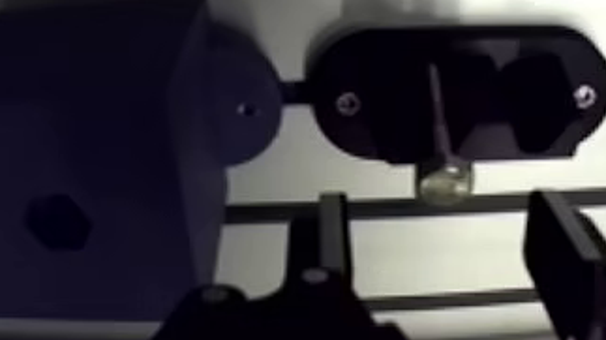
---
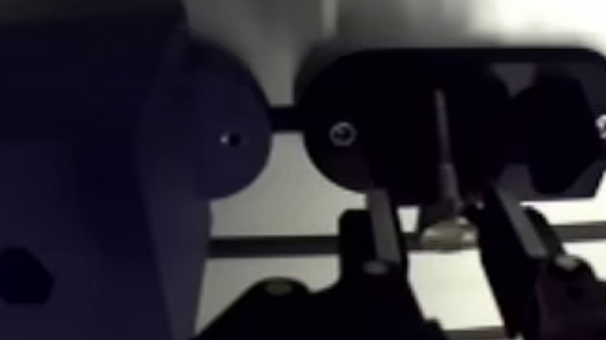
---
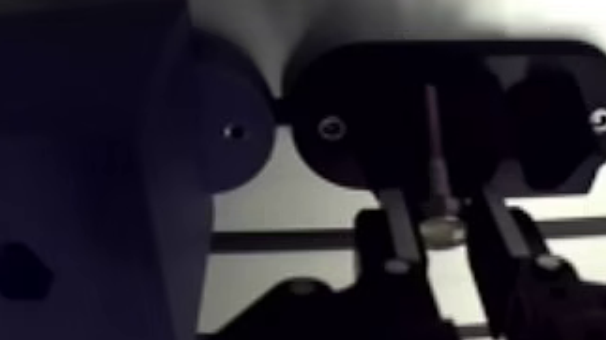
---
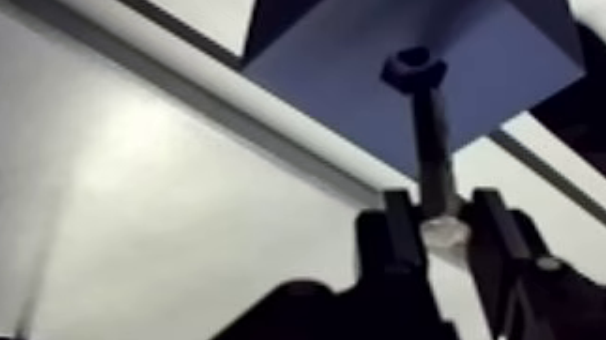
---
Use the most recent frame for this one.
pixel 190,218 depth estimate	15.6 inches
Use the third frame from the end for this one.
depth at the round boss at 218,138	8.3 inches
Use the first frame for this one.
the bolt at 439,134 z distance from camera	8.2 inches
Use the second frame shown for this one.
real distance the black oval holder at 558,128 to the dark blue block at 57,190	5.1 inches
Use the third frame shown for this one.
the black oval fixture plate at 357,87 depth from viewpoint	8.0 inches
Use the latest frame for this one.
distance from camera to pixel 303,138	13.9 inches
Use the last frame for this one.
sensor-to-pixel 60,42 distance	11.6 inches
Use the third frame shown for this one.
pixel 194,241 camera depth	7.5 inches
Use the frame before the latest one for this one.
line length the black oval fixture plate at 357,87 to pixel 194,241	2.5 inches
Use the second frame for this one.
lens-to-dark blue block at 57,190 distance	5.8 inches
